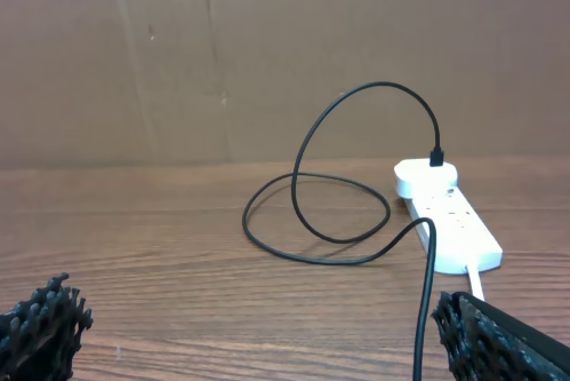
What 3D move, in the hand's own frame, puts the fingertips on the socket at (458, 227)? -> Right by 7.9 in, down by 5.5 in and forward by 10.2 in
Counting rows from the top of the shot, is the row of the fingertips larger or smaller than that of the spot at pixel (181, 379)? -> Smaller
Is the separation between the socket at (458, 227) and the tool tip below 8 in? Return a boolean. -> False
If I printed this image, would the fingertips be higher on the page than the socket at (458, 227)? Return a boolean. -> False
